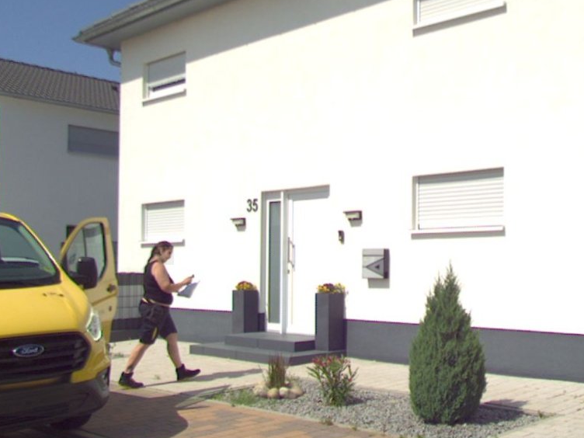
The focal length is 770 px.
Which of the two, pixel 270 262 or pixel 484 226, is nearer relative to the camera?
pixel 484 226

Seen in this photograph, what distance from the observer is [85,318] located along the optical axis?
6310mm

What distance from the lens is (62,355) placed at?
6.02m

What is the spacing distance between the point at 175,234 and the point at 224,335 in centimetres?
232

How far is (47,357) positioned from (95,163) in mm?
16303

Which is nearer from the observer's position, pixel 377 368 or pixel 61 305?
pixel 61 305

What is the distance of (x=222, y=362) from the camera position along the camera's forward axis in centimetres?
1103

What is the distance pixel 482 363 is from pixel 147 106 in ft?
33.5

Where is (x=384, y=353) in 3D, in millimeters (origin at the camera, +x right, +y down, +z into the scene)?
(1264, 1784, 10394)

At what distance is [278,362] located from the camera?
34.0ft

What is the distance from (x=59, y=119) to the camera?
2108cm

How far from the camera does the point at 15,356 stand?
5726mm

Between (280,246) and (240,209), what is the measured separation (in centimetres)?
93

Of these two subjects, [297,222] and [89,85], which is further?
[89,85]

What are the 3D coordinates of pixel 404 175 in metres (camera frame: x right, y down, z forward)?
(1.52, -0.57, 10.29)

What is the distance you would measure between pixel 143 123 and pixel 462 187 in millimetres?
7629

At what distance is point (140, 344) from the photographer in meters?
9.11

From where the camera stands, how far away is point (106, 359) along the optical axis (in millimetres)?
6434

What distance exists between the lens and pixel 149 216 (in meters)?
15.1

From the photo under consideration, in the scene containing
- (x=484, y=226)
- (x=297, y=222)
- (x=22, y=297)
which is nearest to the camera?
(x=22, y=297)

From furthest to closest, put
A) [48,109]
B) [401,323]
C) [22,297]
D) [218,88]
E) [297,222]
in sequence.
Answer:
1. [48,109]
2. [218,88]
3. [297,222]
4. [401,323]
5. [22,297]

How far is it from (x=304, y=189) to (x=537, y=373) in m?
4.71

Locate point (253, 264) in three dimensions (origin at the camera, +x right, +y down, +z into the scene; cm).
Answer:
(-60, 72, 1257)
